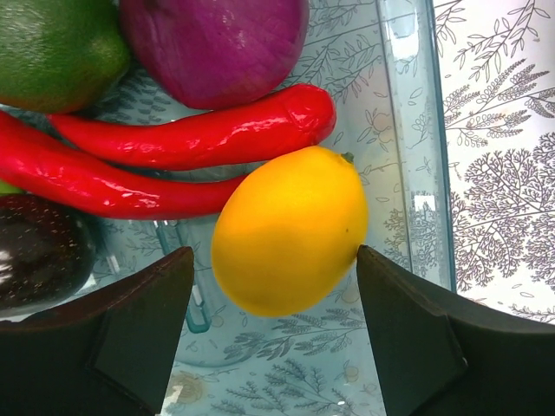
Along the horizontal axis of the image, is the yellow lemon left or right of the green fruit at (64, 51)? Right.
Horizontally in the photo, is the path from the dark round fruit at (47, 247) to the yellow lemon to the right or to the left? Right.
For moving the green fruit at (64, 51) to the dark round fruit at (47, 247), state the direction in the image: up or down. Down.
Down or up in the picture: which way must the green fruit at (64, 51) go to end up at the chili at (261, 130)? Down.
